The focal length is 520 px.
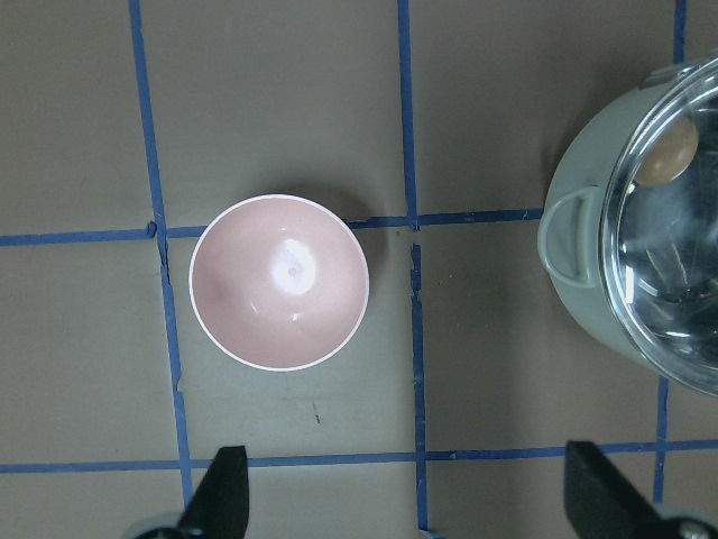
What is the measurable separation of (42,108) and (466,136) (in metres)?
0.391

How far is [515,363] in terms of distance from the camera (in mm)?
504

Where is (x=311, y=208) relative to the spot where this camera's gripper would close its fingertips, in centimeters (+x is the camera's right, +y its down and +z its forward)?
(-5.7, -11.0, 28.5)

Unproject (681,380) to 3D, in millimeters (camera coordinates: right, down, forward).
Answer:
(227, 80, 370)

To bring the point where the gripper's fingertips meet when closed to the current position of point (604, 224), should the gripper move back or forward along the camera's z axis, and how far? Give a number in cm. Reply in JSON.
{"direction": "forward", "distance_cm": 19.5}

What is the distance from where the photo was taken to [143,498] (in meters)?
0.537

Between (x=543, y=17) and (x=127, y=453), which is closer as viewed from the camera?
(x=543, y=17)

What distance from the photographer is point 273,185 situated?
483mm

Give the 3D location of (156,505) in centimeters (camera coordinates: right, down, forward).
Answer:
(-21.5, 24.7, 53.8)

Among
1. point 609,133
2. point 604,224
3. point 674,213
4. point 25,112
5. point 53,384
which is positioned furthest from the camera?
point 53,384

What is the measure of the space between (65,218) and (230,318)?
0.191 m

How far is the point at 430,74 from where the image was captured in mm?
465

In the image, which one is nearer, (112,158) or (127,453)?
(112,158)

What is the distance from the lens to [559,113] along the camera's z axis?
0.467 metres

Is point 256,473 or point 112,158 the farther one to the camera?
point 256,473

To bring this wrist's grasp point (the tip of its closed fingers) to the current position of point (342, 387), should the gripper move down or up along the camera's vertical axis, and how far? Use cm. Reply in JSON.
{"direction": "down", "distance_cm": 6.0}

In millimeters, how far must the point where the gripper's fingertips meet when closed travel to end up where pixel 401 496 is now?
409

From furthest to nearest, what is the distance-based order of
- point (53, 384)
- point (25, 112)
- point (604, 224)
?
point (53, 384), point (25, 112), point (604, 224)

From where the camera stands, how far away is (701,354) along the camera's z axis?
0.405 metres

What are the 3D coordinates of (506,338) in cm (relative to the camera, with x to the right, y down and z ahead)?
(13.7, 6.8, 50.0)

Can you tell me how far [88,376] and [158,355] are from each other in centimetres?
7.6

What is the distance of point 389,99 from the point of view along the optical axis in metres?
0.468

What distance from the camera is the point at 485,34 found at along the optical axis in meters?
0.458

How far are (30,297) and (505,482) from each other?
1.656 ft

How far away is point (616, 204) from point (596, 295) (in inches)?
2.63

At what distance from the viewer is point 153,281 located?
0.500 meters

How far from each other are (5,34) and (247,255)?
0.295 m
